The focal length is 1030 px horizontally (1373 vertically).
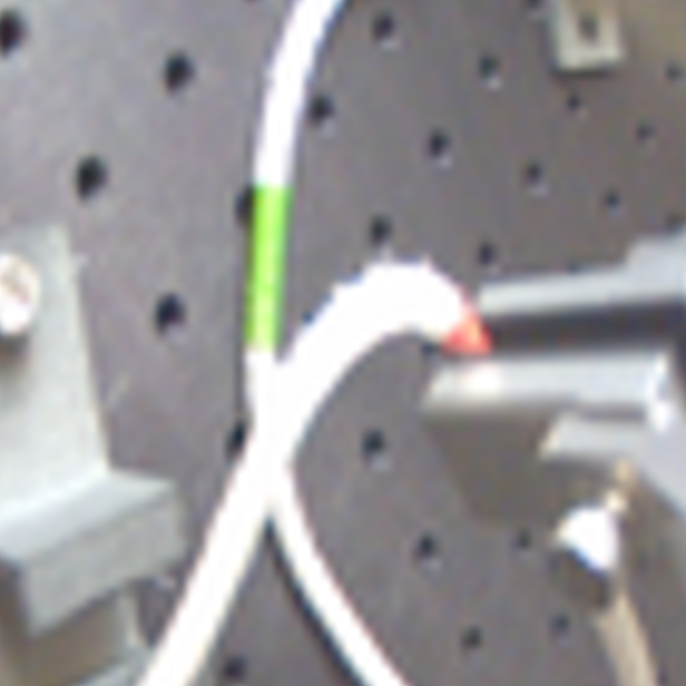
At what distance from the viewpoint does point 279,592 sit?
0.667ft

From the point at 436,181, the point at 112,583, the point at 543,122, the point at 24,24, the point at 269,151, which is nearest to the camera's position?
the point at 112,583

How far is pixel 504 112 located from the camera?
0.25m

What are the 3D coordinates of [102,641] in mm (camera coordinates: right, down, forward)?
(-41, 39, 172)

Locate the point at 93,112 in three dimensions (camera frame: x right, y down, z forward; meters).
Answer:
(-0.044, -0.031, 0.178)

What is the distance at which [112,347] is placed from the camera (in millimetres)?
180

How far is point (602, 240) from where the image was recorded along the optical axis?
0.28 m

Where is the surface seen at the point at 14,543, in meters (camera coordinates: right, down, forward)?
(-0.049, 0.023, 0.148)

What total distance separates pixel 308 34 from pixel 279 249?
0.03 m

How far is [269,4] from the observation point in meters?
0.20

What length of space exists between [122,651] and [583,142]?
0.16m

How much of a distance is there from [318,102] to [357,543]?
0.232 feet

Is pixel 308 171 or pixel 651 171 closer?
pixel 308 171

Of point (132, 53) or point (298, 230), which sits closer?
point (132, 53)

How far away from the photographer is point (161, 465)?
0.611 ft

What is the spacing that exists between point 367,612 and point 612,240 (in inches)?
4.46

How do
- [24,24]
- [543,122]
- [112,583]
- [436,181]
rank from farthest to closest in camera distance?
[543,122] → [436,181] → [24,24] → [112,583]

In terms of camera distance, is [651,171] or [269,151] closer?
[269,151]

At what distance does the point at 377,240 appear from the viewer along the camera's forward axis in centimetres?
23.0

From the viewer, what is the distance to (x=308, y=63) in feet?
0.69

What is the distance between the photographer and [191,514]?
0.623 ft

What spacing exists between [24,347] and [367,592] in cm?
8.8

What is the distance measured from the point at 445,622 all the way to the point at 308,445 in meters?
0.05
